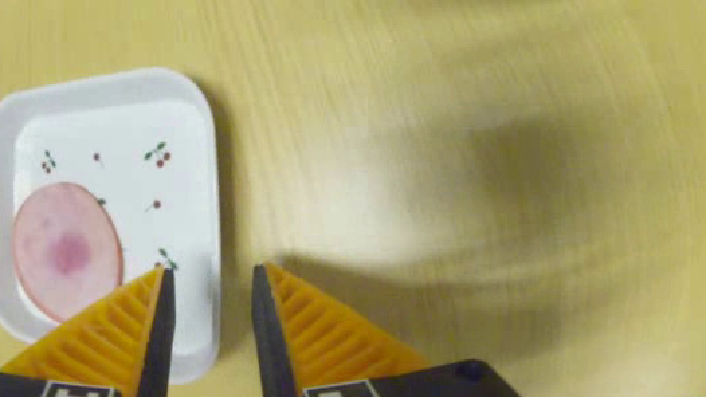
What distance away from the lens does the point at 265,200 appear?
16.7cm

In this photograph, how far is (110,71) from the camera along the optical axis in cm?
17.4

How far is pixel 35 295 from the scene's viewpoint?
0.570ft

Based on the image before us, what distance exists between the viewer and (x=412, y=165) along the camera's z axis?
0.526 ft

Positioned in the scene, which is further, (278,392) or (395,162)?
(395,162)

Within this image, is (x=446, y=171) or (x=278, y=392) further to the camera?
(x=446, y=171)

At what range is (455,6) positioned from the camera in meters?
0.155

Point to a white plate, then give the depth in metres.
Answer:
(128,149), 0.166 metres

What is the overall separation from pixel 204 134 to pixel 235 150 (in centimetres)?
1.5

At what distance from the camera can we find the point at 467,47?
0.510ft

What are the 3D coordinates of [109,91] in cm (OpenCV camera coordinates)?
(-10.6, -5.1, 16.0)

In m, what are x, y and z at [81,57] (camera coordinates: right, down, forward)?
(-0.138, -0.080, 0.176)

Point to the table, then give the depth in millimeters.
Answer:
[478,57], 155 millimeters

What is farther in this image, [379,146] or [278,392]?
[379,146]

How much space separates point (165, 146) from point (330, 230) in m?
0.078

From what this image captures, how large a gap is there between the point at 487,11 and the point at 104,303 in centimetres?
17.9

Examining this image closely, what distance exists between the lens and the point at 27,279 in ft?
0.570

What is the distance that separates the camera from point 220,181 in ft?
0.555

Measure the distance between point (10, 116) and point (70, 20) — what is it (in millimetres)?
71
